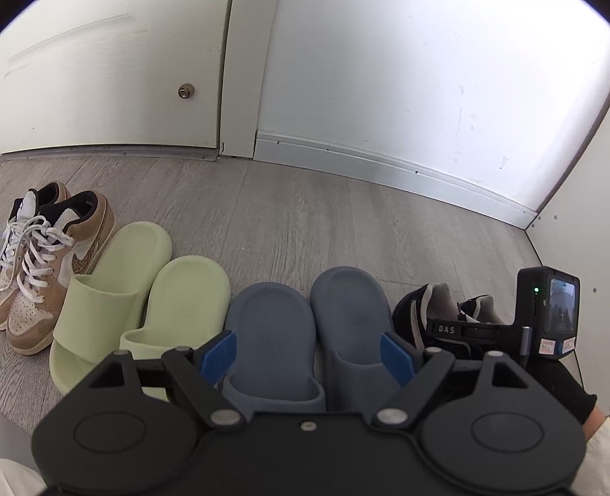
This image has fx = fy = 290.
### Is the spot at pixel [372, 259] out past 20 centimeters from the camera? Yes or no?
yes

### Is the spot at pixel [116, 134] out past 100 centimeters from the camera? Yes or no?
no

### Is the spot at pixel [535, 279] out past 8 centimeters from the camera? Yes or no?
yes

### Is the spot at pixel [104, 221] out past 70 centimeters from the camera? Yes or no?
no

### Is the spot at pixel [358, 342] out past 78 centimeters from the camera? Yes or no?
no

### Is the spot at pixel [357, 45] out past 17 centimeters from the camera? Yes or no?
yes

